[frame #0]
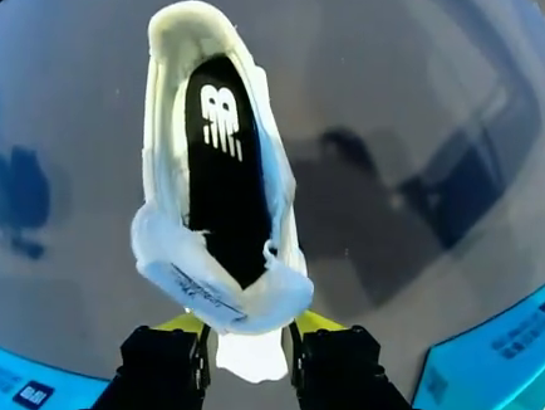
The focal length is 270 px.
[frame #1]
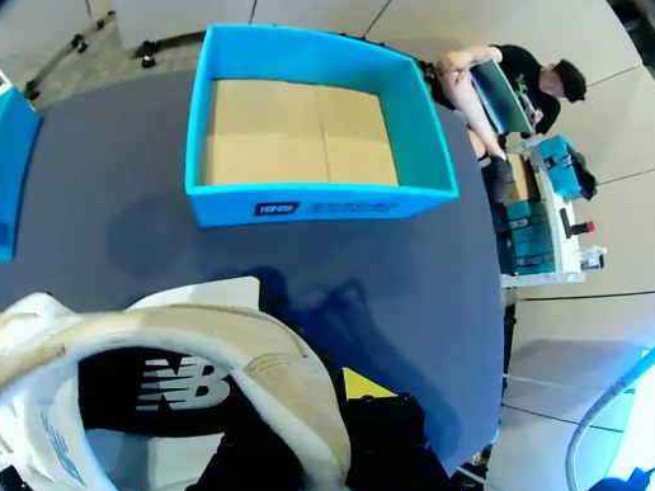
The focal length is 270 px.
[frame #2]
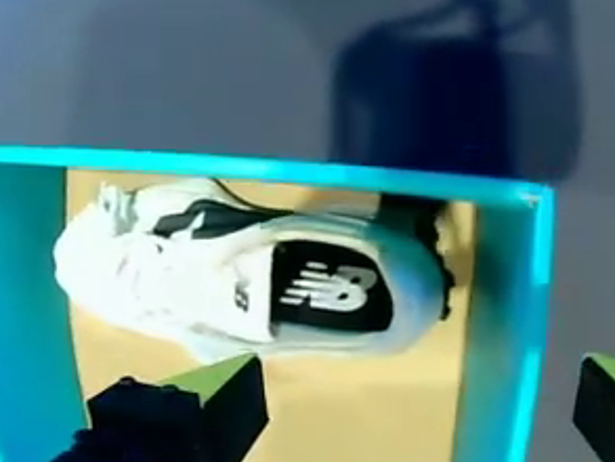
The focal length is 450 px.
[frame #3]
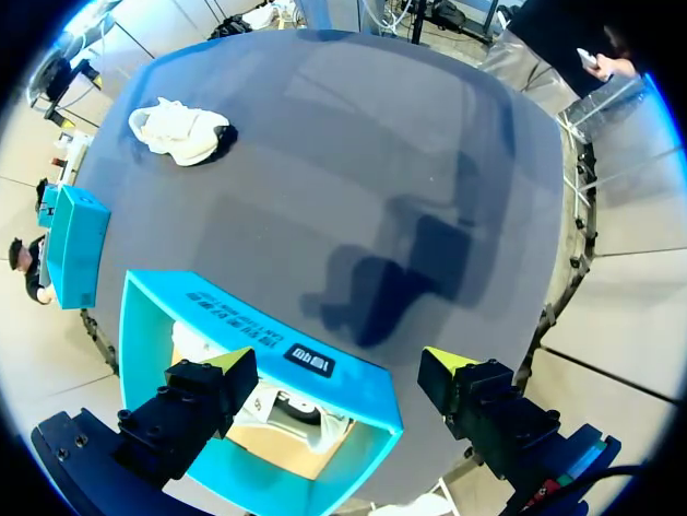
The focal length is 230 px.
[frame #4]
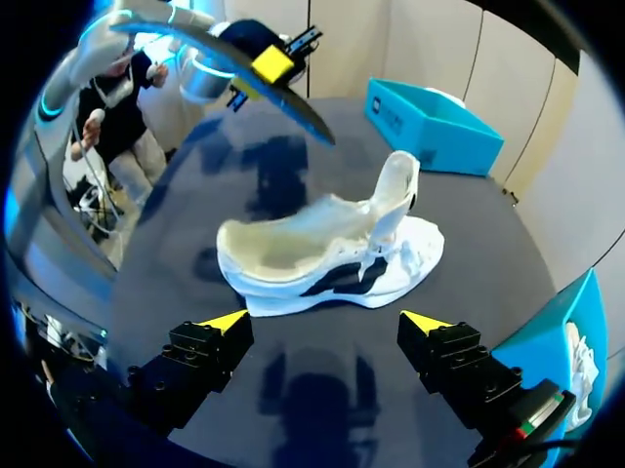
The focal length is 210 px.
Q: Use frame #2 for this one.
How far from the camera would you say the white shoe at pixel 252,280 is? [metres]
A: The depth is 0.231 m.
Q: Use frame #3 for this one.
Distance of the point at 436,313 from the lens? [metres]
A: The point at 436,313 sits about 0.306 m away.
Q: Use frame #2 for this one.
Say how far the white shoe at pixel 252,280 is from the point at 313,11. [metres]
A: 0.211 m
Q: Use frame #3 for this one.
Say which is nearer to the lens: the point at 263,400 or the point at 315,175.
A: The nearer one is the point at 263,400.
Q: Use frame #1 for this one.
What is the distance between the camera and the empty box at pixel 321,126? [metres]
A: Around 0.466 m.
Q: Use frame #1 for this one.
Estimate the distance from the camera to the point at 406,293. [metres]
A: Close to 0.476 m.
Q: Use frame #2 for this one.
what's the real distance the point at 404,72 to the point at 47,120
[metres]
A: 0.341 m
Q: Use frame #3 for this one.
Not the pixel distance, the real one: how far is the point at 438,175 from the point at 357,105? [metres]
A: It comes to 0.184 m.
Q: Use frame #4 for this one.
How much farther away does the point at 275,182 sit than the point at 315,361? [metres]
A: I'd say 0.174 m.
